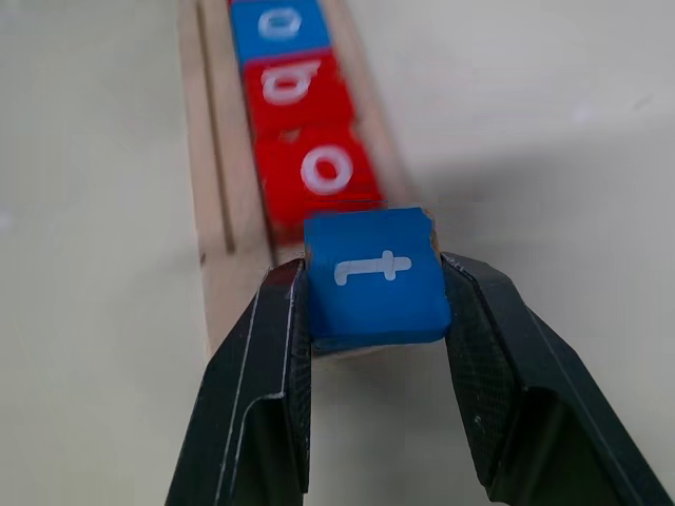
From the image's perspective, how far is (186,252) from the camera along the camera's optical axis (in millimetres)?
112

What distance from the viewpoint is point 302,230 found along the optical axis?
110 millimetres

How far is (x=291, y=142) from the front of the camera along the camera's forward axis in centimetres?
11.8

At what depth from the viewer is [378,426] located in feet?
0.277

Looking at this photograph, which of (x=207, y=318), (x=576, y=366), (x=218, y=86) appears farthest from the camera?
(x=218, y=86)

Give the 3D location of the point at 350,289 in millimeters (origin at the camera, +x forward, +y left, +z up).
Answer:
(89, -4, -8)

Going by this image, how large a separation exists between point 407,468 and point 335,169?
7.5 centimetres

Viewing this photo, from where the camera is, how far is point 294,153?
0.384 feet

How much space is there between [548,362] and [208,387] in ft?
0.165

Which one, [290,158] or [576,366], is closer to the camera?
[576,366]

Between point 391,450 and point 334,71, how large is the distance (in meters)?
0.108

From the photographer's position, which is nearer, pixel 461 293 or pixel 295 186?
pixel 461 293

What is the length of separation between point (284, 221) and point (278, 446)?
0.061m

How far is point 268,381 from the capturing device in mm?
61

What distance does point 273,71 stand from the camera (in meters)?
0.129

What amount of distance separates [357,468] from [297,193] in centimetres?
6.8

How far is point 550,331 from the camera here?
65 millimetres

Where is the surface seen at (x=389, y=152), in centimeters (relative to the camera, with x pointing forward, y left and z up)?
(12.3, -1.7, 3.0)

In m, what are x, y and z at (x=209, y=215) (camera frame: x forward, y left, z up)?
(0.115, 0.034, 0.010)

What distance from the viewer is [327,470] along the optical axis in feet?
0.252

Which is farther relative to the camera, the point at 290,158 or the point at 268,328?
the point at 290,158

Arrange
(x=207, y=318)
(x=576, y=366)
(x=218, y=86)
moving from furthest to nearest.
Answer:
(x=218, y=86), (x=207, y=318), (x=576, y=366)
